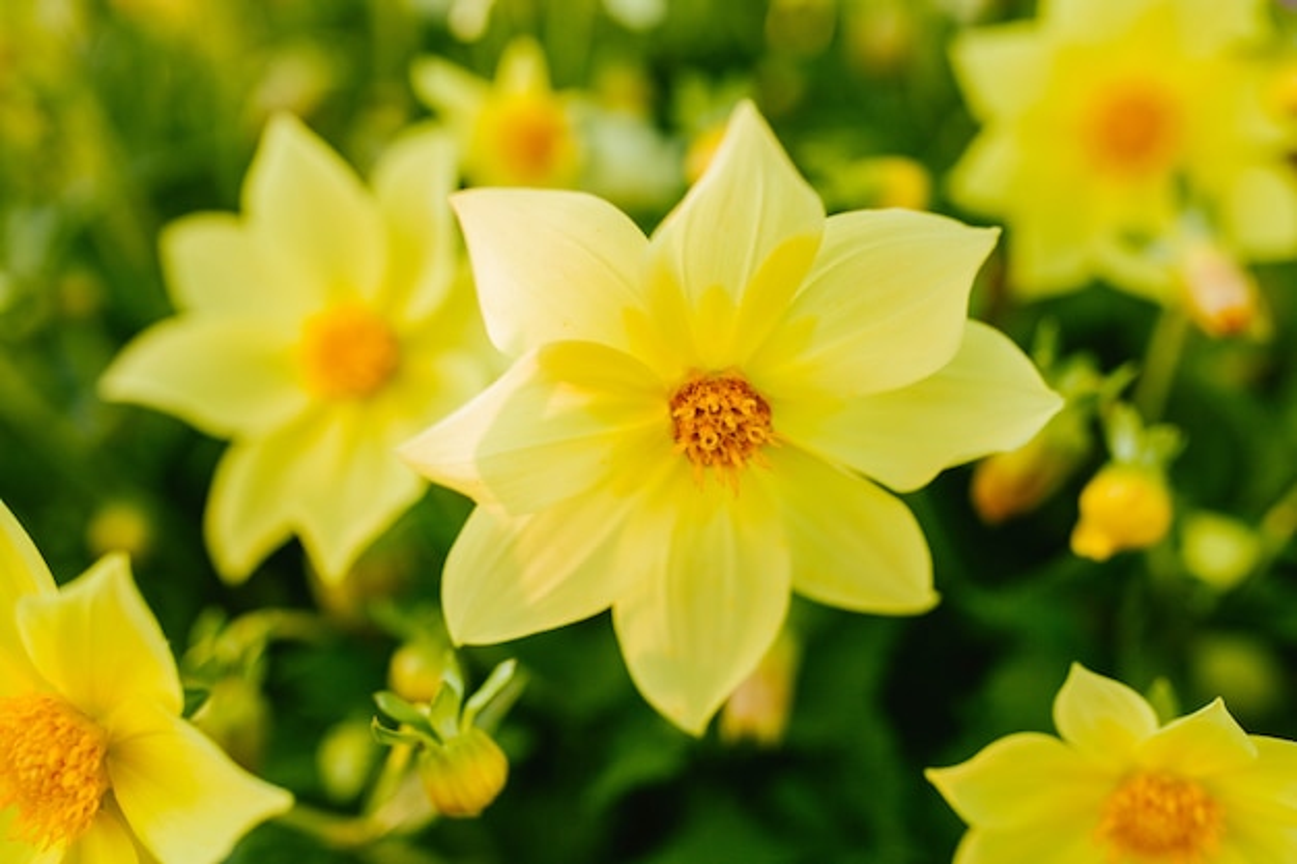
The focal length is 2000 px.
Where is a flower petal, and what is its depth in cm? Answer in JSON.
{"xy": [931, 415], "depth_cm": 28.7}
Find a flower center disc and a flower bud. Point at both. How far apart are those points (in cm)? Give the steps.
Flower center disc: at (719, 425), depth: about 28.8 cm
Flower bud: at (1121, 510), depth: about 30.8 cm
Difference in the image plane: about 6.4 cm
Depth difference = 30.8 - 28.8 = 2.0 cm
Straight-line distance = sqrt(difference in the image plane^2 + depth difference^2) = sqrt(6.4^2 + 2.0^2) = 6.7 cm
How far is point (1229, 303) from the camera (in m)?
0.339
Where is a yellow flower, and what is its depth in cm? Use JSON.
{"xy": [715, 415], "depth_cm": 29.0}
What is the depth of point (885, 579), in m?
0.293
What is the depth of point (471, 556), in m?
0.285
